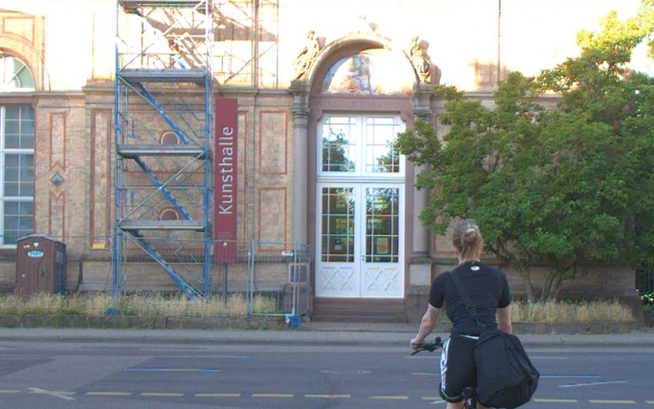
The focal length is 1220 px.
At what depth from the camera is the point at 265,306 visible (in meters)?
32.3

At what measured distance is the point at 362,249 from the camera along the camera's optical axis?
36.4 meters

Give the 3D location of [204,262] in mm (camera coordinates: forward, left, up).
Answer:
(36154, 3615, -1631)

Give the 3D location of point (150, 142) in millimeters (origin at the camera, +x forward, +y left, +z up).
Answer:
(36476, 5198, 1744)

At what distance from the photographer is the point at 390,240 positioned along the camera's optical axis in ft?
119

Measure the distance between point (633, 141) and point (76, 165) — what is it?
653 inches

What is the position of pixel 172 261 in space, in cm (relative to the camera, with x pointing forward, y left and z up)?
(3615, 454, -162)

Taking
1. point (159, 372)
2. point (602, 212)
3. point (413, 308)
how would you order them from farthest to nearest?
point (413, 308), point (602, 212), point (159, 372)

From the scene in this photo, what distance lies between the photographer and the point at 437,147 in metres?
32.6

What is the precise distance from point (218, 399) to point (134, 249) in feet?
72.0

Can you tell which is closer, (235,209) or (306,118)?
(235,209)

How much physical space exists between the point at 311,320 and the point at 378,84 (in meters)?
6.96

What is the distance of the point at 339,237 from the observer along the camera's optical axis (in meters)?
36.5

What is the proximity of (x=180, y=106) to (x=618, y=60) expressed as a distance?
505 inches

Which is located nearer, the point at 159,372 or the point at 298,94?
the point at 159,372

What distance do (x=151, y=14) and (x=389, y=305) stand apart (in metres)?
10.8

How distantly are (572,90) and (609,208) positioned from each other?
338 centimetres

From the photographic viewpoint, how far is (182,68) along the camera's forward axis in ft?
116

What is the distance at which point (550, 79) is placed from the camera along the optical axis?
34.1 m

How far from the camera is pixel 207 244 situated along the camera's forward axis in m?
34.2

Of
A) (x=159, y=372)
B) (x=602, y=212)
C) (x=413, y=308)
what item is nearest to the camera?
(x=159, y=372)

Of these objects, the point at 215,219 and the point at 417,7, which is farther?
the point at 417,7

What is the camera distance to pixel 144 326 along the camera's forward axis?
3168 cm
